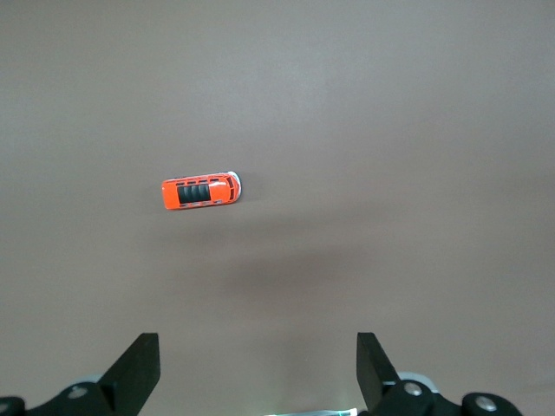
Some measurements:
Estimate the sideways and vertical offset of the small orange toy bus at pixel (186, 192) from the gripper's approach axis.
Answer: Left: 14.0 cm, then up: 6.0 cm.
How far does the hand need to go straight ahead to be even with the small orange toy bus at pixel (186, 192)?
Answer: 37.6 cm.
